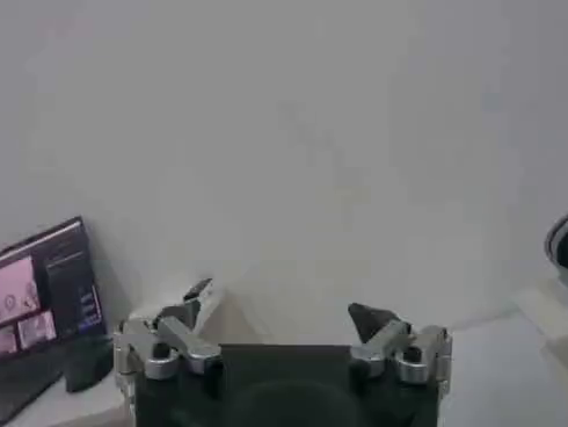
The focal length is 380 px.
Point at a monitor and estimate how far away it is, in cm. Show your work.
Location: (31, 284)
Edges: (15, 245), (47, 347)
Size in pixels = √((47 - 15)² + (347 - 245)²) = 107 px
Physical size ≈ 24.7 cm
Distance = focal length · physical size / size in pixels = 380 · 24.7 / 107 = 87.7 cm
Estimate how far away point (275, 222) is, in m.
0.728
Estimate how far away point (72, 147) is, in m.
0.819
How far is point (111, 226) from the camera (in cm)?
82.5
